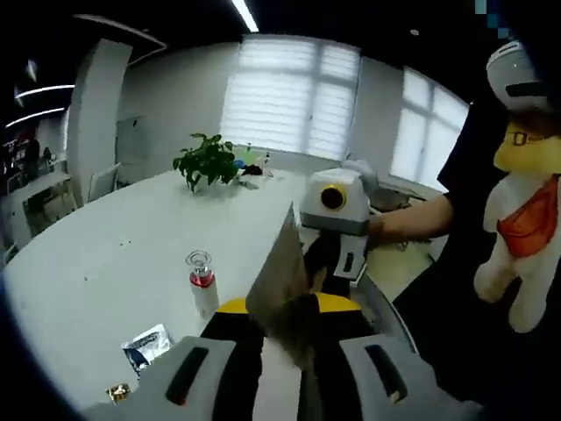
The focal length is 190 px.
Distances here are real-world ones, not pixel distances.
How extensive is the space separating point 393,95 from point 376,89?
27.2cm

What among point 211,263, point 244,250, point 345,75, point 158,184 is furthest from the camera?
point 345,75

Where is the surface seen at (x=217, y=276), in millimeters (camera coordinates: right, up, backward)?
(-180, -179, -453)

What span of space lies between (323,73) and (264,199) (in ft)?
6.85

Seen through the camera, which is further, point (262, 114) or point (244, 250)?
point (262, 114)

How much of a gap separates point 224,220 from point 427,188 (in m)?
3.01

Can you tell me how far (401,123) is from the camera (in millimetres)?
2051

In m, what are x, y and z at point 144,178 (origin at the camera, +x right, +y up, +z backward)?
(-2.477, 0.556, -2.543)

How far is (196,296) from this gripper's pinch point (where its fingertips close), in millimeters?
246

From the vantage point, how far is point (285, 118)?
2227 mm

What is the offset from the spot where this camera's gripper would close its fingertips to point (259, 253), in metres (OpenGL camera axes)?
(-0.077, -0.091, -0.458)

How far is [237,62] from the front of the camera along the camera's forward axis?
6.373 feet

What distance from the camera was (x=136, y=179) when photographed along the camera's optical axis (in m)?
2.55

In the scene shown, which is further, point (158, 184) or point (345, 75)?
point (345, 75)

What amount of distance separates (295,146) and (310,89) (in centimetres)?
84.1

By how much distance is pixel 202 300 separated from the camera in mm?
283

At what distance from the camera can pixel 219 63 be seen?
1938 millimetres

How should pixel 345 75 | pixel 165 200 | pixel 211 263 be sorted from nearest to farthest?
pixel 211 263 → pixel 165 200 → pixel 345 75

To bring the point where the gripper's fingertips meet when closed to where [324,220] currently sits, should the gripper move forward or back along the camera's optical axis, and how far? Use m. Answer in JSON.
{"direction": "forward", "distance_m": 0.075}

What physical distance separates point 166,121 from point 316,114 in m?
2.25

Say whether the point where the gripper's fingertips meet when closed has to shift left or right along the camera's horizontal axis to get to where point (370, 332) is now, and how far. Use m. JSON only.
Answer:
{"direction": "right", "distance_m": 0.040}

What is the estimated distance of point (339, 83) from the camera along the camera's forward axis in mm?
1983

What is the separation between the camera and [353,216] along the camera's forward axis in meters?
0.18

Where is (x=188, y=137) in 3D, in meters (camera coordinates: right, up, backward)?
(-1.427, 1.073, -2.317)

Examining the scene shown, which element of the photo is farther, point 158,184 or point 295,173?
point 295,173

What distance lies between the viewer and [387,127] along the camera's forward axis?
2108mm

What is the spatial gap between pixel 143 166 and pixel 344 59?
3605 mm
